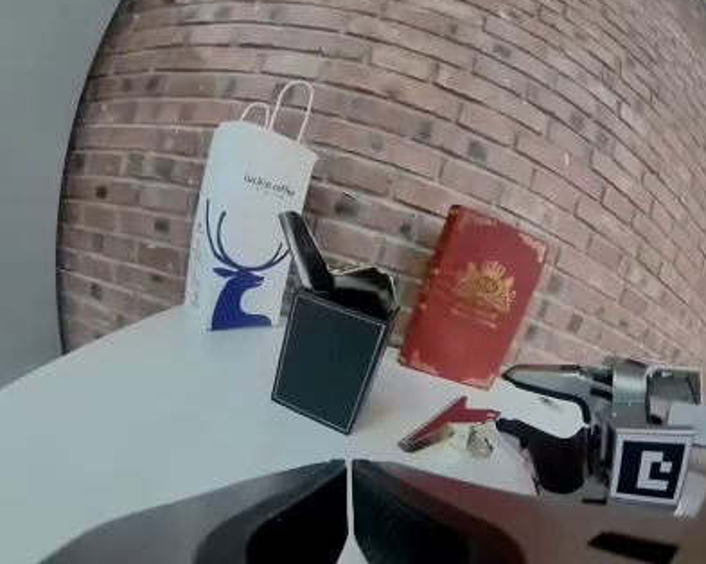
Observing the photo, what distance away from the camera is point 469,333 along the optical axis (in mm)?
418

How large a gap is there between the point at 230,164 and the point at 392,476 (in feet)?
1.207

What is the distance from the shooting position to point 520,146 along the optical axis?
0.466 meters

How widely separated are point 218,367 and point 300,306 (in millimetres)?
139

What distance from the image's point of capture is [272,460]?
0.172 metres

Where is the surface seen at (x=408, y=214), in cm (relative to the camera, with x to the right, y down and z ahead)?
(9.9, -12.2, 48.5)

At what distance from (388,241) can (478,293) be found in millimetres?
180

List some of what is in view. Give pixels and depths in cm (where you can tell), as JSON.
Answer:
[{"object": "brick wall", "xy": [487, 92]}, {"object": "white paper bag", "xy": [248, 225], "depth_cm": 35.0}]

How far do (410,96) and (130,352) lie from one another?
0.576m

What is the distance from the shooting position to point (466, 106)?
45.6cm

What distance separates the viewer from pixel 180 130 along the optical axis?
1.485 feet

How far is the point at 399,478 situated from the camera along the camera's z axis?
0.257 ft

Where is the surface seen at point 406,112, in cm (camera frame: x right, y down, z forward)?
(9.5, -30.5, 45.8)

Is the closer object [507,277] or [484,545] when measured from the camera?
[484,545]

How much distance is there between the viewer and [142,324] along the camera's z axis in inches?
12.10

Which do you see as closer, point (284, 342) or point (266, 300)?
point (284, 342)

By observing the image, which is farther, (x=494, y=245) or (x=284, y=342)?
(x=494, y=245)

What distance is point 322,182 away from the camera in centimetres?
47.5
